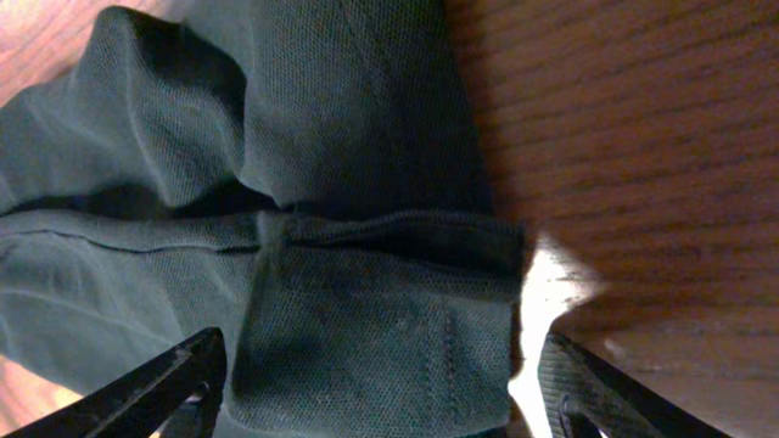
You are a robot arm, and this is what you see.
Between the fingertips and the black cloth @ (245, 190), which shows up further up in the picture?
the black cloth @ (245, 190)
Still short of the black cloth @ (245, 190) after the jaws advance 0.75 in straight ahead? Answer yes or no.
yes
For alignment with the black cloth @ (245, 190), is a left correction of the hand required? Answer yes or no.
yes
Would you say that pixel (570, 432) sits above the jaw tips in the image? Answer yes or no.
no
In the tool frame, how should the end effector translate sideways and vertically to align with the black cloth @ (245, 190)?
left 1.6 in and up 1.2 in
